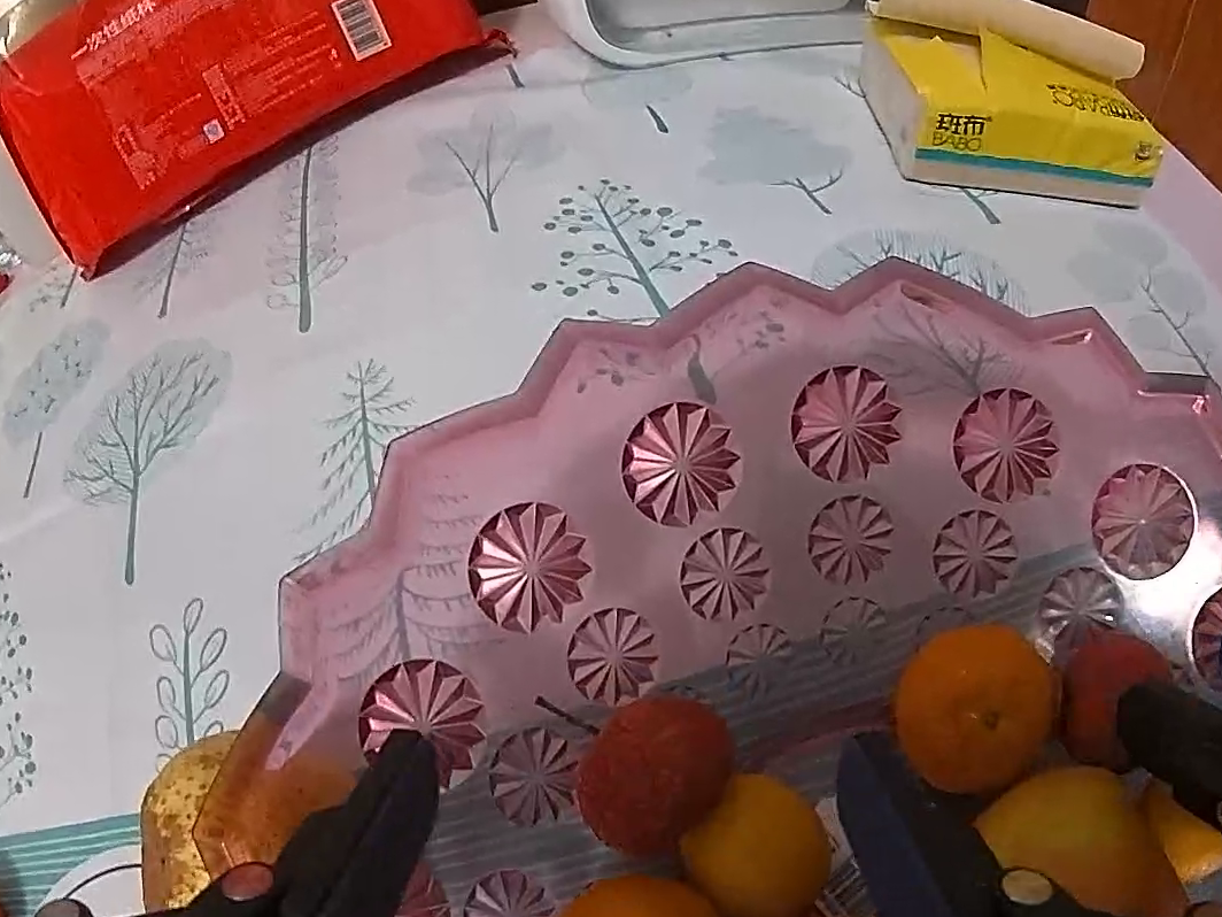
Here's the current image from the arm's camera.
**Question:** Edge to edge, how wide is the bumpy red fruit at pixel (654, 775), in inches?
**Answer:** Around 1.1 inches.

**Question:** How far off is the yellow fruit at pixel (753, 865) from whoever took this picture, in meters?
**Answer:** Around 0.135 meters.

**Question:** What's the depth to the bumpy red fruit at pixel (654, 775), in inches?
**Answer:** Around 5.5 inches.

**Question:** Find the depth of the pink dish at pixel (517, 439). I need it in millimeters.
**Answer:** Around 151 millimeters.

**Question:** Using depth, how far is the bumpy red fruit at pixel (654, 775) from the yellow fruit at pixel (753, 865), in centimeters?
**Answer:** Around 2.9 centimeters.

